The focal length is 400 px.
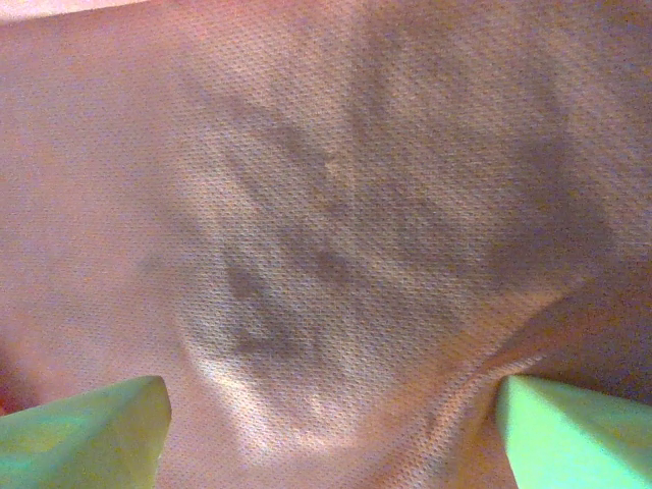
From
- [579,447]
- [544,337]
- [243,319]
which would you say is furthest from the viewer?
[243,319]

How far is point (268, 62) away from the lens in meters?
0.10

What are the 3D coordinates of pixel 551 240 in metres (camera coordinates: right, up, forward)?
(0.048, 0.002, 0.084)

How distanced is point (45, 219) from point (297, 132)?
0.09 m

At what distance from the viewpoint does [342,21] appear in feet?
0.30

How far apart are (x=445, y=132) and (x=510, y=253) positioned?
30 millimetres

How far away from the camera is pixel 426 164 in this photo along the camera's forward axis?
90mm

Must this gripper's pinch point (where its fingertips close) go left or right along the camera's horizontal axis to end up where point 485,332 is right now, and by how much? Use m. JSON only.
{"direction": "right", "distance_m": 0.035}

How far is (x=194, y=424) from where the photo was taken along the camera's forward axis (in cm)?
12.2

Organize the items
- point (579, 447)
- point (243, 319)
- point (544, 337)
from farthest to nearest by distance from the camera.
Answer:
point (243, 319)
point (544, 337)
point (579, 447)

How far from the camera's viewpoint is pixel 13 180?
0.428ft

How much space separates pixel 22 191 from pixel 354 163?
11.2 centimetres

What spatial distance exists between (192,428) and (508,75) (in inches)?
5.04

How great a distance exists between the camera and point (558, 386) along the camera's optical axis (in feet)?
0.27

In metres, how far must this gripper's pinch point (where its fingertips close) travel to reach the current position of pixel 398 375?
0.02

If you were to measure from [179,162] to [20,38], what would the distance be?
0.220 ft

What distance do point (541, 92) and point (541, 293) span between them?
0.04 metres

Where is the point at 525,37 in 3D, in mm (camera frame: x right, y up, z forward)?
(40, 43, 80)

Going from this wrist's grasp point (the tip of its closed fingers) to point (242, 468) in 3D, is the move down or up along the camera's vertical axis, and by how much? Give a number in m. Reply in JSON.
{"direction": "down", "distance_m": 0.032}

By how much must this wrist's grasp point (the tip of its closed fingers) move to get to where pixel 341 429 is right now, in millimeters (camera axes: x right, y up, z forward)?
(2, -14, 13)

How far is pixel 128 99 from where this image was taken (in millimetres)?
111

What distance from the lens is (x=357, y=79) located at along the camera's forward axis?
0.299 feet

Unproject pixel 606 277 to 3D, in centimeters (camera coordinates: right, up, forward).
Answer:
(5.8, -0.6, 8.2)

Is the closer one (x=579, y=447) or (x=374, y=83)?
(x=579, y=447)

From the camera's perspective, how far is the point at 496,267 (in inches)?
3.48

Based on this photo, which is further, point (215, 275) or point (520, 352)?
point (215, 275)
